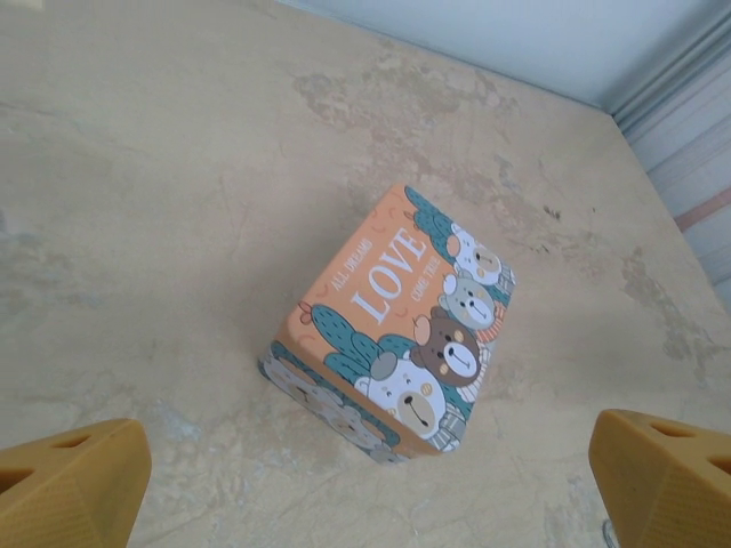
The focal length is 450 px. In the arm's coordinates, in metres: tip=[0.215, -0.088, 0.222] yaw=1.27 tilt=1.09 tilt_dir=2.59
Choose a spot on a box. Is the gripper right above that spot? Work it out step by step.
Box: pixel (384, 348)
Where the gripper would land: (201, 511)
Error right in the picture: about 0.081 m
Error up in the picture: about 0.089 m
Picture right, in the arm's axes = (cos(yaw), sin(yaw)) = (cos(1.27), sin(1.27)) = (0.296, 0.955)
Picture up, in the arm's axes = (-sin(yaw), cos(yaw)) = (-0.955, 0.296)
Move = error right * picture right + error up * picture up = 0.081 * (0.296, 0.955) + 0.089 * (-0.955, 0.296) = (-0.061, 0.104) m
Target = tip + move = (0.215, -0.088) + (-0.061, 0.104) = (0.154, 0.016) m
Length of the move = sqrt((-0.061)^2 + 0.104^2) = 0.121 m
Lined up (within 0.02 m)? 0.121 >= 0.02, so no
